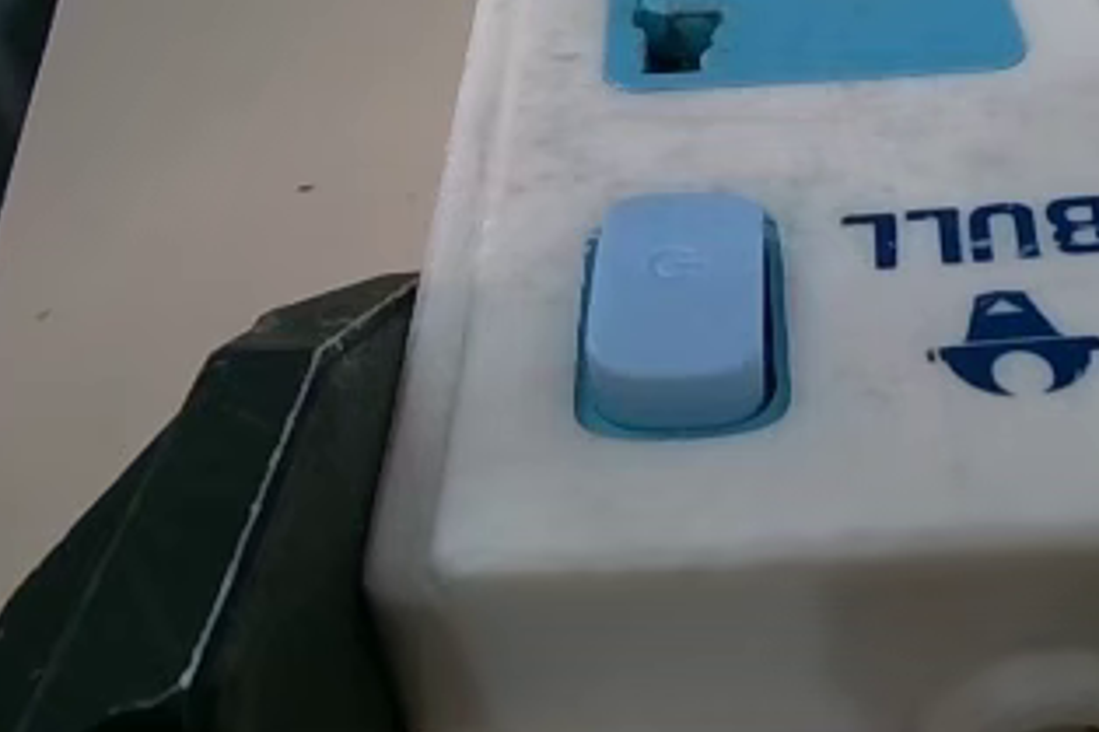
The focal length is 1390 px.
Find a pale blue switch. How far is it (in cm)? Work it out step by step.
Location: (677, 348)
Edges: (586, 313), (768, 313)
Size in pixels = 768 − 586 = 182 px
Real size ≈ 1.1 cm
Distance from the camera = focal length × real size / size in pixels = 1390 × 1.1 / 182 = 8.4 cm
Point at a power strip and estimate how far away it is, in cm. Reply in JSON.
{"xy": [862, 436], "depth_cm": 7.6}
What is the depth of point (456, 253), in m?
0.090
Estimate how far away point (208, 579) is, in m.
0.061
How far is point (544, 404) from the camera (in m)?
0.079
